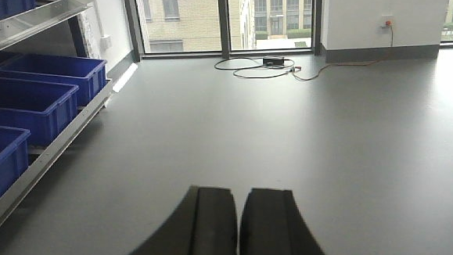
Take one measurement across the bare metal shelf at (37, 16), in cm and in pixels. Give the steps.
Actual span ≈ 10.2 cm
Edges: (34, 8), (43, 30)
Span in pixels = √((43 - 34)² + (30 - 8)²) = 24 px
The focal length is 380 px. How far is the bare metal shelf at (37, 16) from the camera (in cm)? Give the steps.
Distance from the camera = focal length · actual span / span in pixels = 380 · 10.2 / 24 = 161.5 cm
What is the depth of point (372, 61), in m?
2.967
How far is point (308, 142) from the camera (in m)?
1.930
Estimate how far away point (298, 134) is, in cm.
201.3
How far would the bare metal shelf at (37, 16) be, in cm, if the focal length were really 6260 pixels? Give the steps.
Distance from the camera = focal length · actual span / span in pixels = 6260 · 10.2 / 24 = 2660.5 cm
